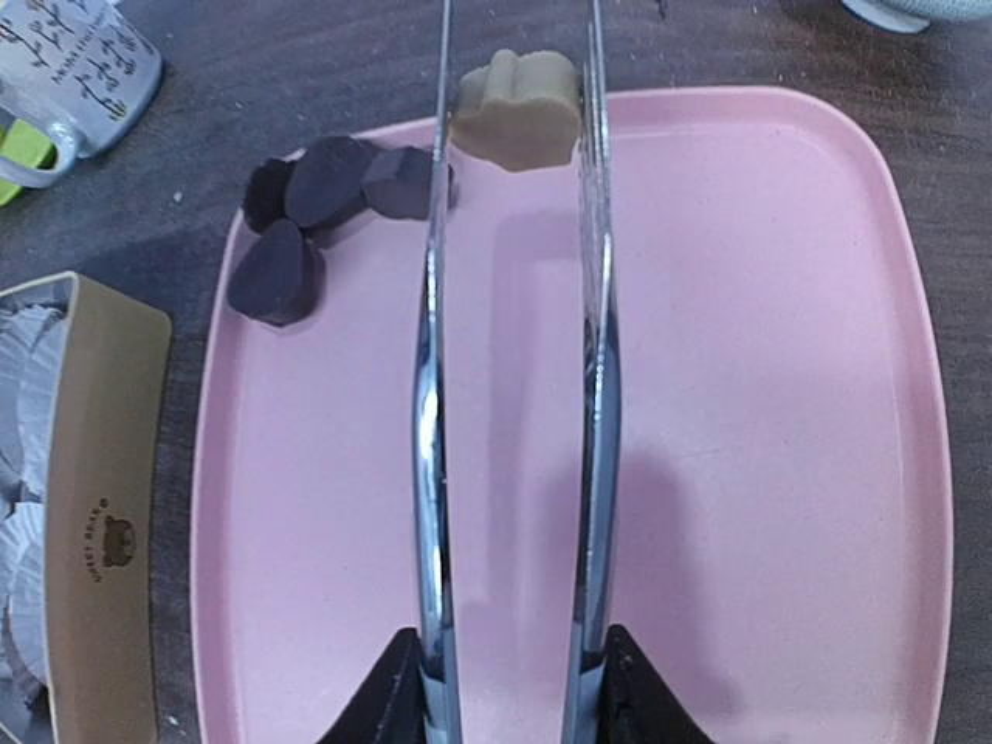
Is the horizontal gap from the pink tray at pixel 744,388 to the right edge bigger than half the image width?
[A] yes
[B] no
B
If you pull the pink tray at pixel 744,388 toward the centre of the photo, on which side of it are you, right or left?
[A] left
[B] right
A
